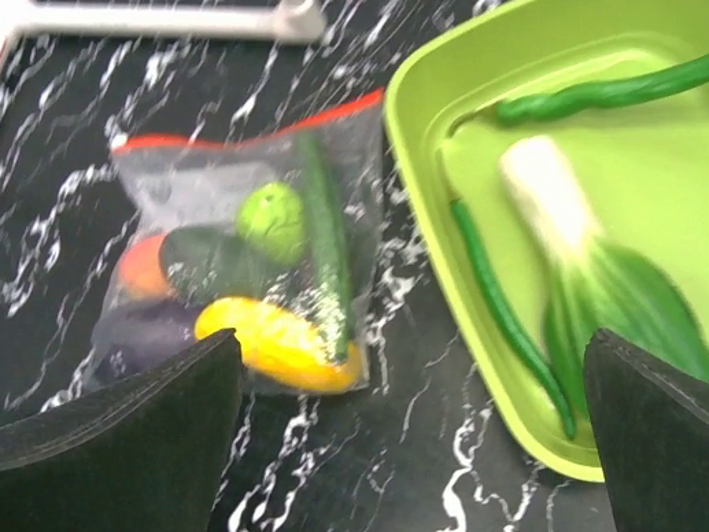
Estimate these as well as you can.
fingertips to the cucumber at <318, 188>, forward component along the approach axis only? 27.6 centimetres
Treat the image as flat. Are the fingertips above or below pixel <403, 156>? below
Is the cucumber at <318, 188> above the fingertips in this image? yes
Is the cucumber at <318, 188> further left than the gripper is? yes
